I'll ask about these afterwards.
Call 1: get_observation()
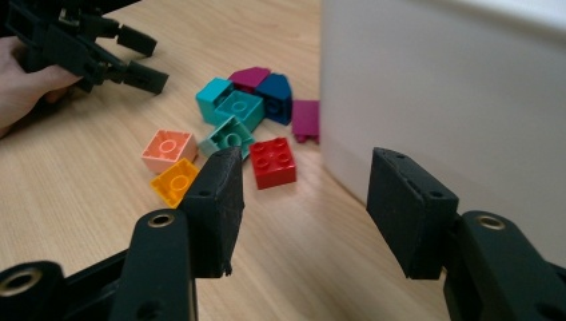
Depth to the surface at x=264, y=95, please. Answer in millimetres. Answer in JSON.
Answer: {"value_mm": 259}
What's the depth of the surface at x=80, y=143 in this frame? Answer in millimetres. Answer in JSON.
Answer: {"value_mm": 274}
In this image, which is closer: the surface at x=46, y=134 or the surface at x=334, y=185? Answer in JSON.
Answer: {"value": "surface at x=334, y=185"}
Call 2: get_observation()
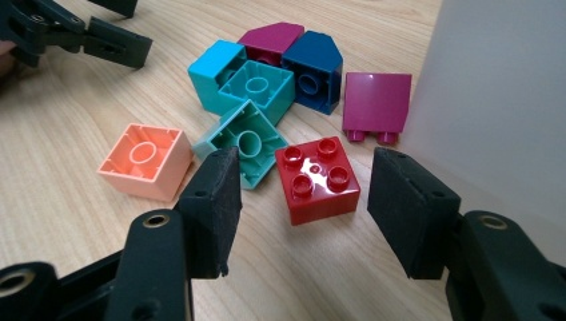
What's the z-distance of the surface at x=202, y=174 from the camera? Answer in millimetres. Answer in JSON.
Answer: {"value_mm": 81}
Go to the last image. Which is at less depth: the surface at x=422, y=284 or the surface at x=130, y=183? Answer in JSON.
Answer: {"value": "surface at x=422, y=284"}
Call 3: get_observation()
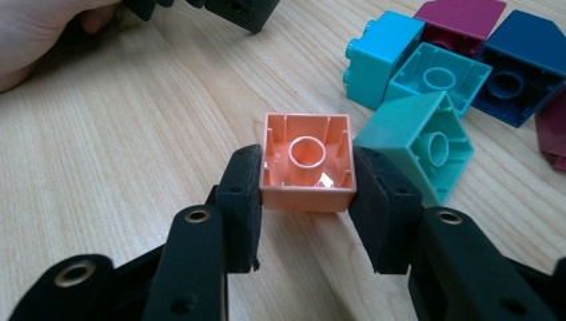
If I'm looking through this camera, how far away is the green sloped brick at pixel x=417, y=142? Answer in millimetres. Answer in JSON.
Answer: {"value_mm": 90}
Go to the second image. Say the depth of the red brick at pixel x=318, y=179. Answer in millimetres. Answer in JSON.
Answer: {"value_mm": 127}
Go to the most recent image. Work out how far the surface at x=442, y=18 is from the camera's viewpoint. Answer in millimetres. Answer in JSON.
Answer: {"value_mm": 128}
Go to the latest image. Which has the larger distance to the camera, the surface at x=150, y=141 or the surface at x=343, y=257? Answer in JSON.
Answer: {"value": "surface at x=150, y=141"}
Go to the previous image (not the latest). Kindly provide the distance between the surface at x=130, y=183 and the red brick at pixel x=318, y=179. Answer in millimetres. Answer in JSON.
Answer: {"value_mm": 88}
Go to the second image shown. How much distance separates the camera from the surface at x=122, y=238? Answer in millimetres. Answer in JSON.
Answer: {"value_mm": 140}
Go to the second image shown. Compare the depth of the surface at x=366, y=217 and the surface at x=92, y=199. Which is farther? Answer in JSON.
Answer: {"value": "surface at x=92, y=199"}
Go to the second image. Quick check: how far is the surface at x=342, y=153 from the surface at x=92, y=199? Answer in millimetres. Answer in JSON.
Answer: {"value_mm": 134}
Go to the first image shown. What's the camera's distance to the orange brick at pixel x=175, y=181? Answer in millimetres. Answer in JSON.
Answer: {"value_mm": 210}
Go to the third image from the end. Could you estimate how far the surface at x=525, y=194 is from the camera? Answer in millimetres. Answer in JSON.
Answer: {"value_mm": 100}
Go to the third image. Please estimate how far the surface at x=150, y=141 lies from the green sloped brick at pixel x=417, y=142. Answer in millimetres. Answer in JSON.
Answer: {"value_mm": 126}
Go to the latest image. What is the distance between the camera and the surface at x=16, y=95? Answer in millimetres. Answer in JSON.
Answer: {"value_mm": 180}
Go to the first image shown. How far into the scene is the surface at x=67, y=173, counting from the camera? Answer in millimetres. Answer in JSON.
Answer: {"value_mm": 252}
